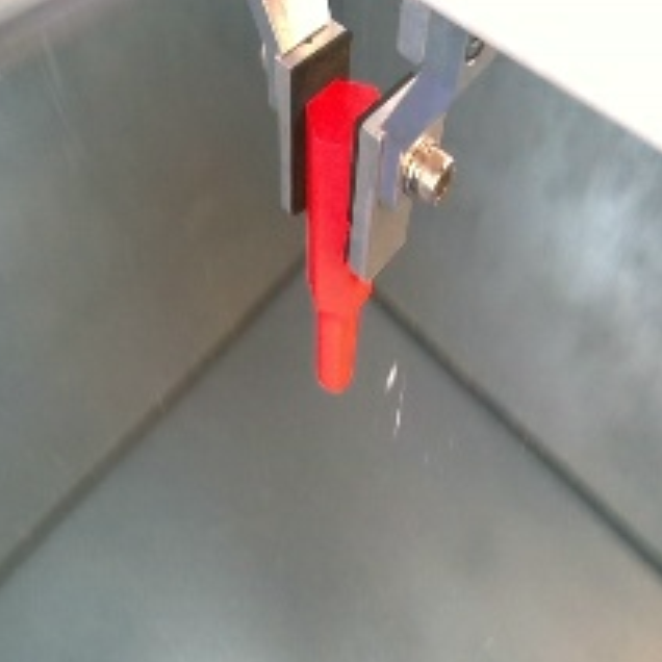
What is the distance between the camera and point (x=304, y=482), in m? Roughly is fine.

0.36

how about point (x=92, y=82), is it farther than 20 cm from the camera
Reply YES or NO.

YES

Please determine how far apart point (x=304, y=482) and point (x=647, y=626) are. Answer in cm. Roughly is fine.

24

